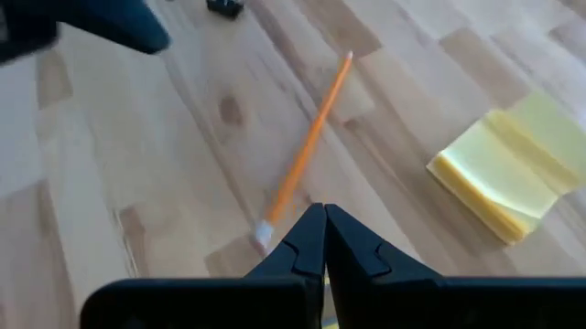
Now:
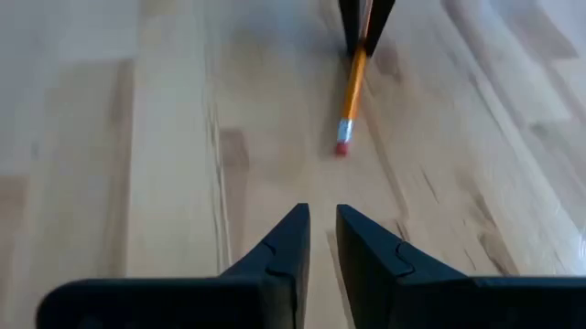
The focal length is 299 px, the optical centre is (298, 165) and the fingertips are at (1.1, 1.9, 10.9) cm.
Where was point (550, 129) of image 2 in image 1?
[359, 120]
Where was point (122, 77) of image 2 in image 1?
[42, 196]
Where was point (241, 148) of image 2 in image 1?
[136, 219]
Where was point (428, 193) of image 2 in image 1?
[270, 206]
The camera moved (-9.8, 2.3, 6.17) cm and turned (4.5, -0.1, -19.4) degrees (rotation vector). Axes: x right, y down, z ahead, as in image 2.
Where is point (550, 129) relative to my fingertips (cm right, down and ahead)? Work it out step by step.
Same point in image 1: (359, 120)
Lens distortion: small
Corrected for the turn = (359, 120) rotated by (-4.5, 0.1, 19.4) degrees = (367, 166)
Shift in x = 367 - 550 = -183 px
Pixels from centre = 367 - 298 = 69 px
Depth = (focal length * move right - pixels from centre * move ahead) / shift = (299 * (-9.8) - 69 * 6.17) / (-183) = (-2930.2 - 425.73) / (-183) = -3355.93 / (-183) = 18.3 cm
Right of the camera ≈ 15.6 cm
Down from the camera ≈ -2.3 cm
Offset = (right, down, depth) - fingertips = (15.6, -2.3, 18.3) - (1.1, 1.9, 10.9) = (14.5, -4.2, 7.4) cm
If I closed now, would that point be between the fingertips? no
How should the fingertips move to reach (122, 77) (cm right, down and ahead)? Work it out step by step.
Same point in image 1: (42, 196)
Lens distortion: small
Corrected for the turn = (42, 196) rotated by (-4.5, 0.1, 19.4) degrees = (43, 132)
Shift in x = 43 - 122 = -79 px
Pixels from centre = 43 - 298 = -255 px
Depth = (focal length * move right - pixels from centre * move ahead) / shift = (299 * (-9.8) - (-255) * 6.17) / (-79) = (-2930.2 - (-1573.35)) / (-79) = -1356.85 / (-79) = 17.2 cm
Right of the camera ≈ -10.3 cm
Down from the camera ≈ -5.2 cm
Offset = (right, down, depth) - fingertips = (-10.3, -5.2, 17.2) - (1.1, 1.9, 10.9) = (-11.4, -7.1, 6.3) cm
If I closed now, would that point be between the fingertips? no
